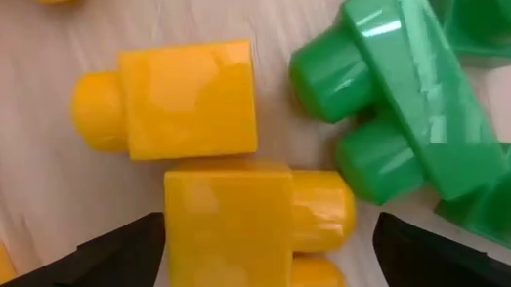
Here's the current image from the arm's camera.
[INFO] jaw alignment to the yellow block @ [164, 109]: 3.3 cm to the left, then 3.9 cm up
